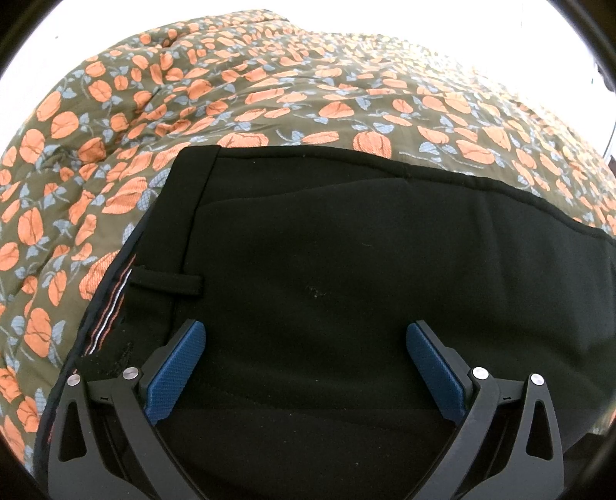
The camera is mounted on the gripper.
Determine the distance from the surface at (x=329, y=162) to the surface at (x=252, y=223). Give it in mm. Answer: 73 mm
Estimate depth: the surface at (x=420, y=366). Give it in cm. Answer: 8.4 cm
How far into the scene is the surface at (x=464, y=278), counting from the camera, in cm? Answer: 10.3 cm
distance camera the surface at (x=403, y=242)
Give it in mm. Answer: 114 mm
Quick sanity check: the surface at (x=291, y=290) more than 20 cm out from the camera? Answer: no
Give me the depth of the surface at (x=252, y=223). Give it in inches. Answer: 4.6 in
